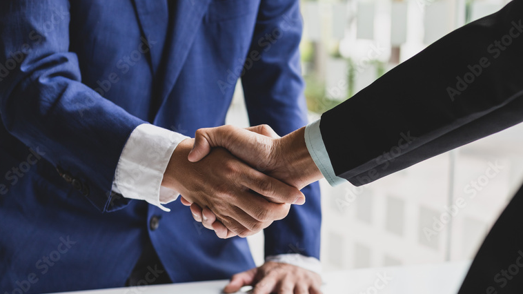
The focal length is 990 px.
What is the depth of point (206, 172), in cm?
122.6
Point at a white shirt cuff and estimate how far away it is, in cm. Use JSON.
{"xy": [146, 165], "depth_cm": 118.2}
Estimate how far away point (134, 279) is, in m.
1.352
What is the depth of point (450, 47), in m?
0.989
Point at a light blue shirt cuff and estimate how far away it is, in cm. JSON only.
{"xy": [320, 152], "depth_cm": 113.0}
